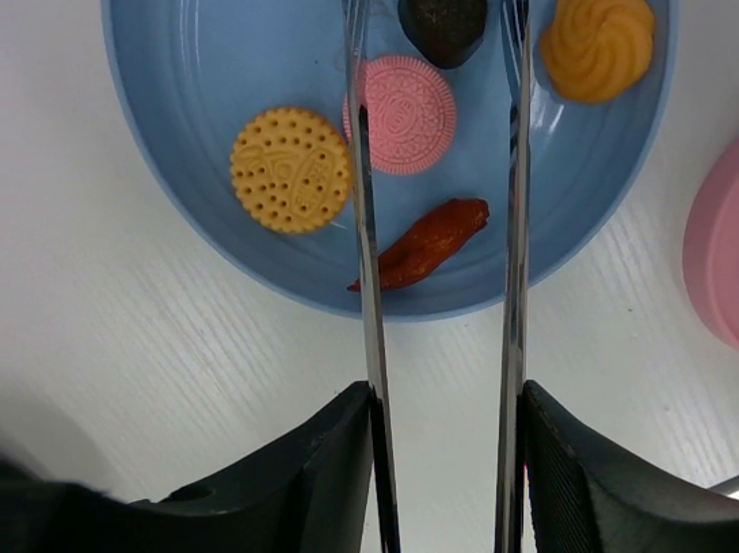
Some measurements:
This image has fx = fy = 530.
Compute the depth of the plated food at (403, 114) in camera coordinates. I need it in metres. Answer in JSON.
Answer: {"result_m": 0.205}
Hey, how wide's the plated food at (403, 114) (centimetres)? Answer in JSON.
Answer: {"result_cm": 3.4}
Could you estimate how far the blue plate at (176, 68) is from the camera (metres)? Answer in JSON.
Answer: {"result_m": 0.196}
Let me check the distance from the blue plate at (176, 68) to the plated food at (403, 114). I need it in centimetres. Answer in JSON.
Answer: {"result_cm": 8.6}
